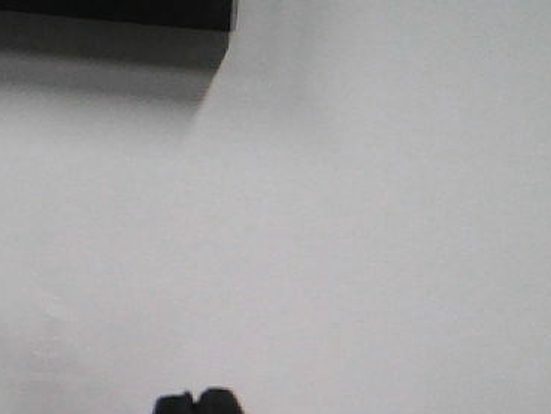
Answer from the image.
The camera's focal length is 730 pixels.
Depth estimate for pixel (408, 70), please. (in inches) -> Roughly 19.6 inches.
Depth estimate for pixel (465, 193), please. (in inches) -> Roughly 20.4 inches.
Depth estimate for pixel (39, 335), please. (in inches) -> Roughly 20.7 inches.
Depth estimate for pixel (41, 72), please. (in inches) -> Roughly 19.1 inches.
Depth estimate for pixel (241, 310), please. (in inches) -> Roughly 20.8 inches.
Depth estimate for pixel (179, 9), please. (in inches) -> Roughly 16.4 inches.
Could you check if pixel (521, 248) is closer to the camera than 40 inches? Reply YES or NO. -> YES.
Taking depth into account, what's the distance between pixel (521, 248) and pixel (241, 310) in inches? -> Roughly 7.8 inches.
